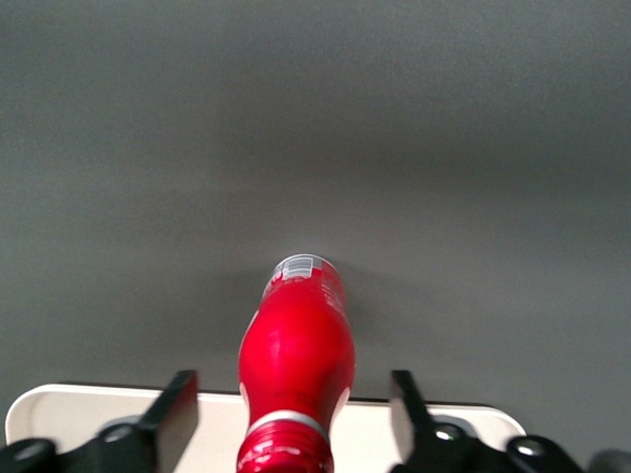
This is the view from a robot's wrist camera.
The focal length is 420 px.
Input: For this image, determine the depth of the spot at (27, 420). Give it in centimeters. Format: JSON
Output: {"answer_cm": 30.3}
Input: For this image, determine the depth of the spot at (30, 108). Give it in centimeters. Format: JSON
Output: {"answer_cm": 26.7}
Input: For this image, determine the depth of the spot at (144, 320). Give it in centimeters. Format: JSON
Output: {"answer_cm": 29.1}
